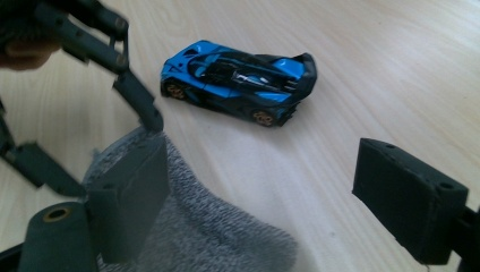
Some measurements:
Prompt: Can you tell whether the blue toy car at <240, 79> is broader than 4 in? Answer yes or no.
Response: no

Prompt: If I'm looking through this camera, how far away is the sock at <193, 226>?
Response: 14.6 cm

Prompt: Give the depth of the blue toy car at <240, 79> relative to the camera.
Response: 21.0 cm

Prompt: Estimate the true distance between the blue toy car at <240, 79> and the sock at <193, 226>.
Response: 12.3 cm

